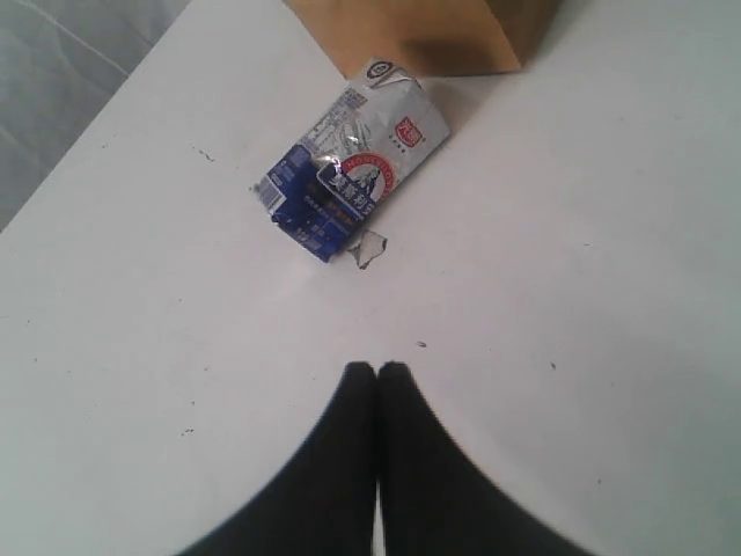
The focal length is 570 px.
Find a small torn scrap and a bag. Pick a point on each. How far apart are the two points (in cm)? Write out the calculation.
Small torn scrap: pixel (372, 246), depth ~ 30.4 cm
Bag: pixel (433, 37), depth ~ 30.3 cm
Offset across the image ~ 11.5 cm
Depth offset = 30.4 - 30.3 = 0.1 cm
Straight-line distance = sqrt(offset across the image**2 + depth offset**2) = sqrt(11.5**2 + 0.1**2) = 11.5 cm
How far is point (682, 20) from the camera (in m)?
0.26
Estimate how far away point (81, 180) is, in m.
0.59
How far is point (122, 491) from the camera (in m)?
0.32
